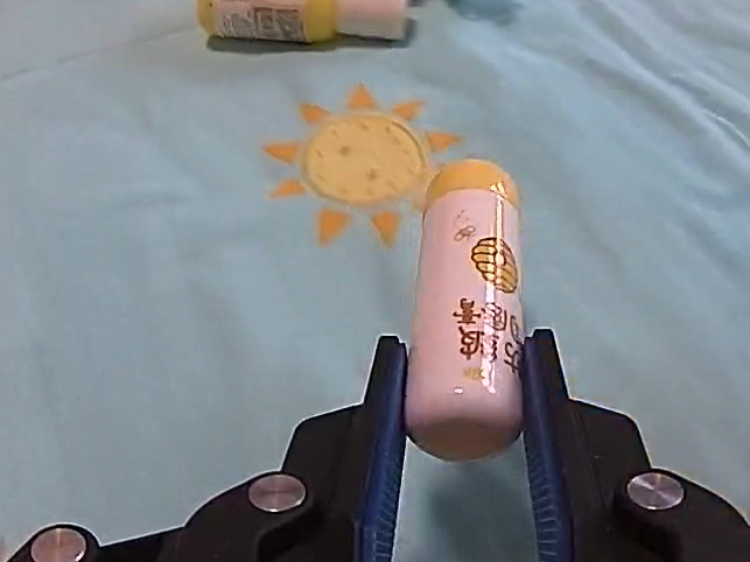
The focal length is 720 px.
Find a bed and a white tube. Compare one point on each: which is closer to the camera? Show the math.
Bed: at (2, 183), depth: about 20.2 cm
White tube: at (469, 316), depth: about 10.9 cm
Compare the depths: 10.9 < 20.2
Closer: white tube
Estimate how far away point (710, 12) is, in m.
0.29
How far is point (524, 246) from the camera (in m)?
0.20
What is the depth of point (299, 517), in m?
0.07
